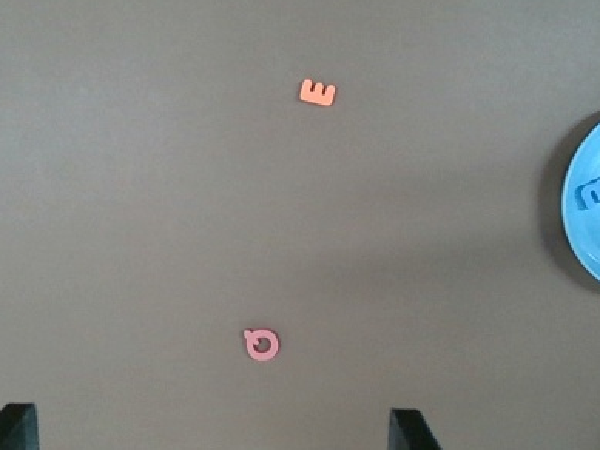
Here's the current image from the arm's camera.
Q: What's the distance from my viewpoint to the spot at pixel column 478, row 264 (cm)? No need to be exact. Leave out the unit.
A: 63
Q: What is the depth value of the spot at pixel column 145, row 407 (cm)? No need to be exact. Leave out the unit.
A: 62
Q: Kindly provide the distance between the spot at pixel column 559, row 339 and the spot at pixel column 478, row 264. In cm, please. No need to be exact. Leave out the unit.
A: 12
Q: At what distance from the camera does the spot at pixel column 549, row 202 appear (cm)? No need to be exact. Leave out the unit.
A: 62
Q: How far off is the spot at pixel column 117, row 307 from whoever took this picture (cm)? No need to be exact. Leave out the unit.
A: 60
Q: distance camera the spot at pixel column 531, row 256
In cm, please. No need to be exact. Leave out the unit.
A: 63
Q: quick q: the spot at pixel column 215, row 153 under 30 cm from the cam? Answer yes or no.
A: no
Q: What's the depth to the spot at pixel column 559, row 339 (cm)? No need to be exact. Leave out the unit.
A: 64
